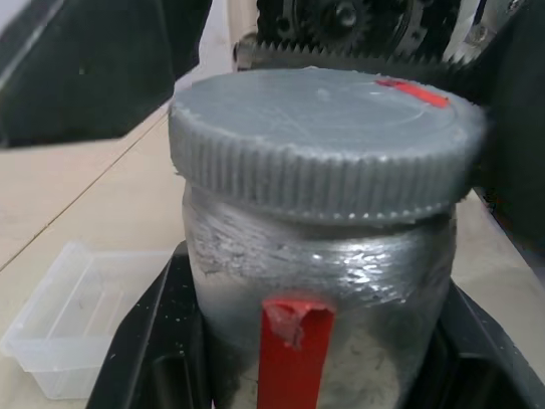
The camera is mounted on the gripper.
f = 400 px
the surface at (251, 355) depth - 0.059 m
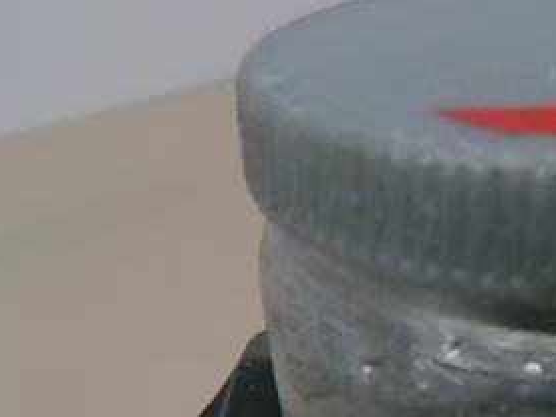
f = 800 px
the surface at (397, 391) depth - 0.053 m
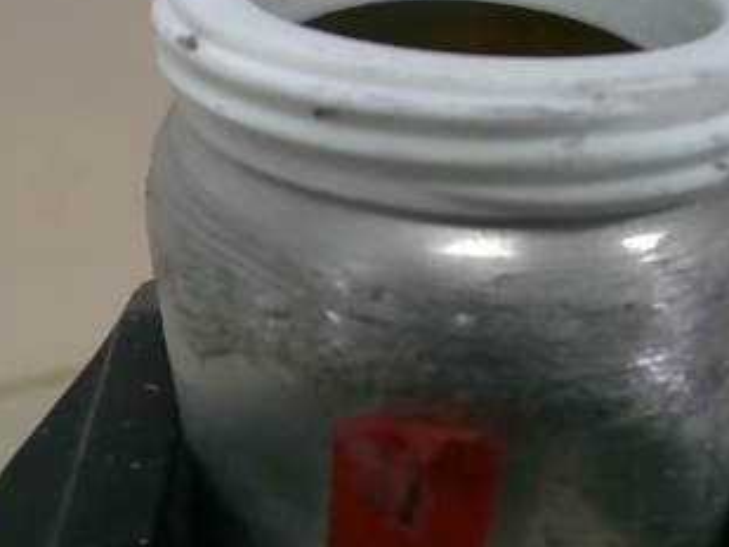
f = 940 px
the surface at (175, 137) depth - 0.059 m
